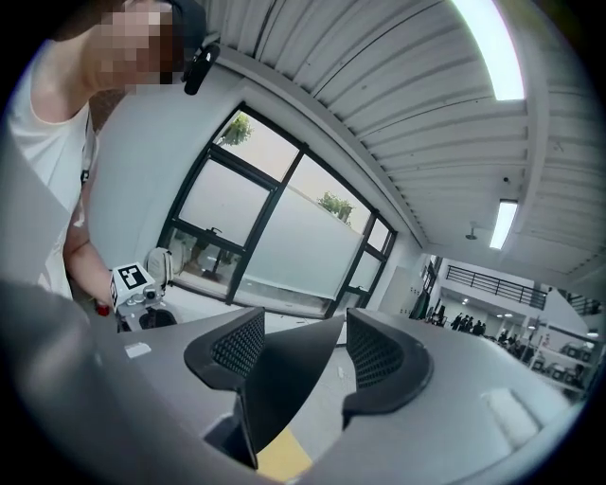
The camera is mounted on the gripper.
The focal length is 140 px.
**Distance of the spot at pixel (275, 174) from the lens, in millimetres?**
1603 mm, roughly.

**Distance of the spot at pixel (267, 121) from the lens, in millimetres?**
1419 mm, roughly.

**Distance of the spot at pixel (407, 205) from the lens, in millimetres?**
2275 mm, roughly.

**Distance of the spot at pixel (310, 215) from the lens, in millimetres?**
1913 mm, roughly.

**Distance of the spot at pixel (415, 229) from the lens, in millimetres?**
2593 mm, roughly.

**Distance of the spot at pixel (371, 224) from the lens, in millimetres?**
2419 mm, roughly.

